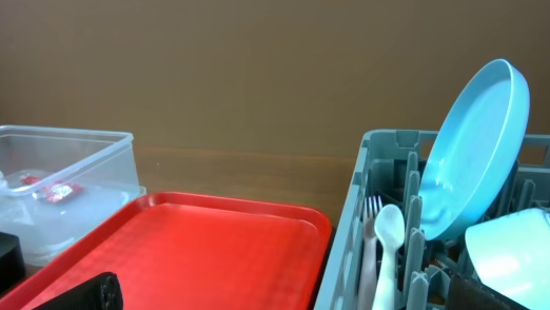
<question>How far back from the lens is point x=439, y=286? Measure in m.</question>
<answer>0.310</answer>
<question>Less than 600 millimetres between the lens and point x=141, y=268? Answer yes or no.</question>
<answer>Yes.</answer>
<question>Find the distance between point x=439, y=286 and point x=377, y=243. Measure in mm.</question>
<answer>67</answer>
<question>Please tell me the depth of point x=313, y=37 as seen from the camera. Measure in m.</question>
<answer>0.568</answer>
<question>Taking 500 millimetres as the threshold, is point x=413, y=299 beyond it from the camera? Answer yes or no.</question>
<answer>No.</answer>
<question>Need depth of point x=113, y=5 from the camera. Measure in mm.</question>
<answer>665</answer>
